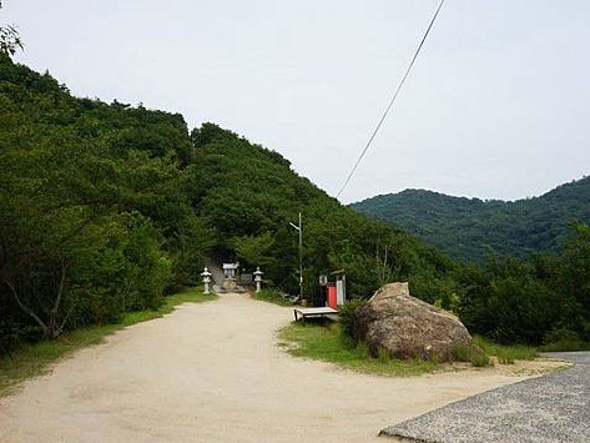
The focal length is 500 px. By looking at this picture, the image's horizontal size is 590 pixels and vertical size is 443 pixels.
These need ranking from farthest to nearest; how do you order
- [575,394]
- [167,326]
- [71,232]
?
1. [167,326]
2. [71,232]
3. [575,394]

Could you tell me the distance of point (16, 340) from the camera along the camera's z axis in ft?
35.6

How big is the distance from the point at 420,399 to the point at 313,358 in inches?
136

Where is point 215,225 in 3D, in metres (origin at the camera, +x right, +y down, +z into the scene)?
(-5.71, 0.27, 35.97)

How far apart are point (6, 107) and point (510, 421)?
8777mm

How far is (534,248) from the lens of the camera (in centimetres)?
3390

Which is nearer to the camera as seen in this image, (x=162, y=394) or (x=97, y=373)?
(x=162, y=394)

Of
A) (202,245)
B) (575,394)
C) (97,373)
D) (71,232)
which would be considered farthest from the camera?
(202,245)

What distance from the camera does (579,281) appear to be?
15141 millimetres

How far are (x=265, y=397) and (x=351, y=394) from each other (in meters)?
1.11

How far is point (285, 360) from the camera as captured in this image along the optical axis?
9.37 m

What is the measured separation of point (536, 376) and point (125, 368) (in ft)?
21.5

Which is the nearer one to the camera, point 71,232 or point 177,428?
point 177,428

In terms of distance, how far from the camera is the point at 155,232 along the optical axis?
27.0 metres

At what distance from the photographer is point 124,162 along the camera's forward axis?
10.6m

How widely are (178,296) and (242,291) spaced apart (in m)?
4.48

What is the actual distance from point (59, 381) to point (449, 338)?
21.1ft

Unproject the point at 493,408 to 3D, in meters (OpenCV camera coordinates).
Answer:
(2.08, 1.96, 5.31)

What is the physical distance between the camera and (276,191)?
128ft

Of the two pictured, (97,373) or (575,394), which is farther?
(97,373)

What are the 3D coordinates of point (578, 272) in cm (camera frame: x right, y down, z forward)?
(841, 152, 1503)

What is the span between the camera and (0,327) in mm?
10574

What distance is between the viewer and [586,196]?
41.4m
